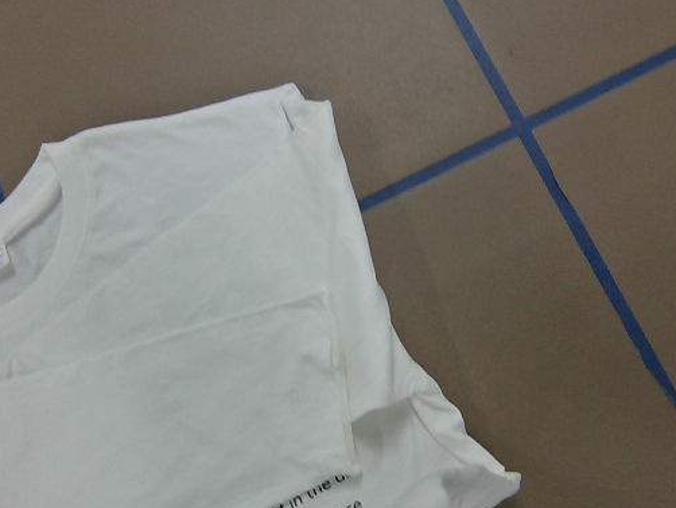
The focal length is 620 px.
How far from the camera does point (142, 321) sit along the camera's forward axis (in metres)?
0.440

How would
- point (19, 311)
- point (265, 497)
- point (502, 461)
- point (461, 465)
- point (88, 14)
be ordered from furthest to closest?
point (88, 14)
point (19, 311)
point (502, 461)
point (265, 497)
point (461, 465)

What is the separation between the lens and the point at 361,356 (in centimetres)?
39.7

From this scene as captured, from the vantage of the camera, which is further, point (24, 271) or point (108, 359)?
point (24, 271)

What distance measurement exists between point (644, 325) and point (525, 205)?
0.116 meters

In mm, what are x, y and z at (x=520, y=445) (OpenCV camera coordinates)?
(124, 130, 413)

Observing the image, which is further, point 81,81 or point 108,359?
point 81,81

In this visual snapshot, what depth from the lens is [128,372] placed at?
42.8 centimetres

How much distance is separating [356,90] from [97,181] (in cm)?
21.0

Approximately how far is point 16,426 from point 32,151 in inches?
8.79

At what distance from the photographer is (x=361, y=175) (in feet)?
1.553

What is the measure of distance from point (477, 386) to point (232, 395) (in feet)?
0.547

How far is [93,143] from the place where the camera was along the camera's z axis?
492 millimetres

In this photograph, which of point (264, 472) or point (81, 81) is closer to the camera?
point (264, 472)

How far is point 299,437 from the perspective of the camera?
1.289 ft

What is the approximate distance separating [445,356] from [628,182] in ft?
0.598

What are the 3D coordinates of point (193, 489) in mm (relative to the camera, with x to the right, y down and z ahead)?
(-92, 149, 394)

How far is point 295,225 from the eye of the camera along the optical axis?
446 mm

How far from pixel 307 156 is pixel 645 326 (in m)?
0.266

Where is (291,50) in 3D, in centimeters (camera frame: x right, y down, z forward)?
(-3.7, -16.3, 50.8)

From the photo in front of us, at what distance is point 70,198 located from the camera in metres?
0.485

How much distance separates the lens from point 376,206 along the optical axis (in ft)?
1.528

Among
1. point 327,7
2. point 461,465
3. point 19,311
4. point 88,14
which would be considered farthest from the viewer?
point 88,14
